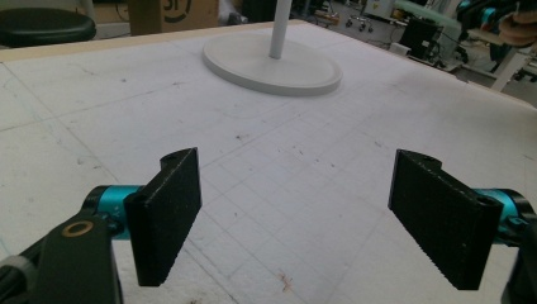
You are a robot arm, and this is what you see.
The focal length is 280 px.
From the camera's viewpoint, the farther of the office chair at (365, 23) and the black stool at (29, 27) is the office chair.
